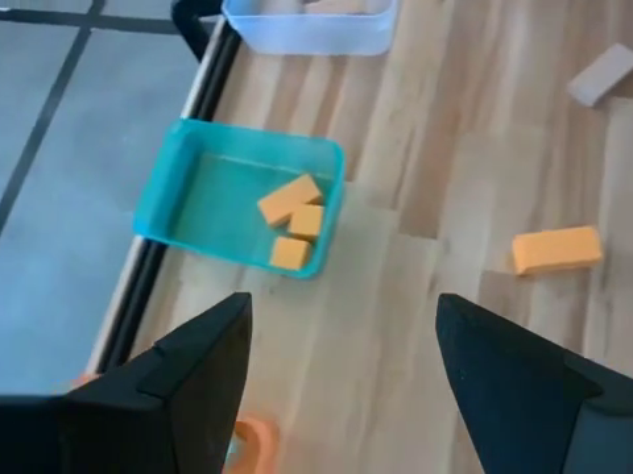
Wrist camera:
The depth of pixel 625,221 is 374 mm.
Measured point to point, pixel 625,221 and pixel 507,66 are 192 mm apart.
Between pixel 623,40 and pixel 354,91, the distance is 270 mm.
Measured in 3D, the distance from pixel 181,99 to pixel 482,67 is 1528 mm.
